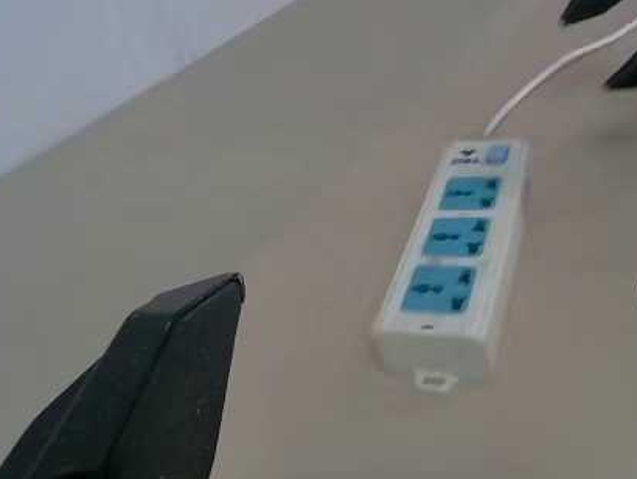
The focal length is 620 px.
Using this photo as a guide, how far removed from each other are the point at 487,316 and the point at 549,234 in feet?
0.330

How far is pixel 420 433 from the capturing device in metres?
0.277

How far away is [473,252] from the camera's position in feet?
1.026

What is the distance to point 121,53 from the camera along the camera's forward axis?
736 millimetres

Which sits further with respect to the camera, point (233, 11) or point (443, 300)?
point (233, 11)

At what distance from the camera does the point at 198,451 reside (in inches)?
3.31

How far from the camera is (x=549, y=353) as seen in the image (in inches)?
11.32

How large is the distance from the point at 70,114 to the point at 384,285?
0.496 meters

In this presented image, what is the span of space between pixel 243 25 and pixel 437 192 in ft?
1.892

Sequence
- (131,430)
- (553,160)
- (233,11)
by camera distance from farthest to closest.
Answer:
(233,11) → (553,160) → (131,430)

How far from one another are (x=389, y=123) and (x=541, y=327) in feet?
0.856

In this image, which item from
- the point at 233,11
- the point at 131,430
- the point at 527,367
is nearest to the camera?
the point at 131,430

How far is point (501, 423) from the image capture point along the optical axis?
26.7 cm

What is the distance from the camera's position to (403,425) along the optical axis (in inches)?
11.12

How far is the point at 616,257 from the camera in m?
0.322

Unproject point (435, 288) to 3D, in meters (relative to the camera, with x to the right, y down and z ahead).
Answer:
(0.059, 0.025, 0.302)

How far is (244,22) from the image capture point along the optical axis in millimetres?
850

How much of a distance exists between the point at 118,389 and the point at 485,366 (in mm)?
242

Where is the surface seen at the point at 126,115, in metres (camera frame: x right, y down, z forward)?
(-0.212, -0.138, 0.707)

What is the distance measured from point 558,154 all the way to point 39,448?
405 millimetres

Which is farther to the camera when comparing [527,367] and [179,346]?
[527,367]

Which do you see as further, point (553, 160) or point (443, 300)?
point (553, 160)

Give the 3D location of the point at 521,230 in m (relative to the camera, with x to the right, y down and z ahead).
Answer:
(0.119, -0.005, 0.349)
